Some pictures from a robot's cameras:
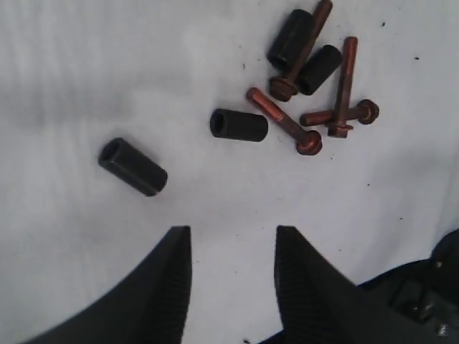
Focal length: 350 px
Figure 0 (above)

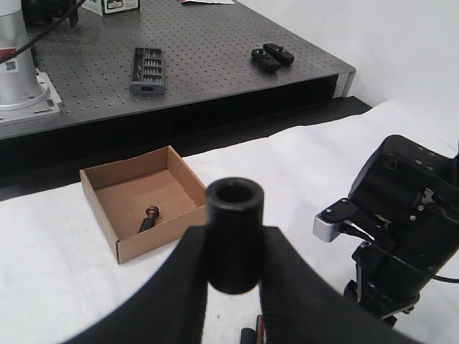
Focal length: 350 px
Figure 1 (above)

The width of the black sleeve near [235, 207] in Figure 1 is 1.7 centimetres.
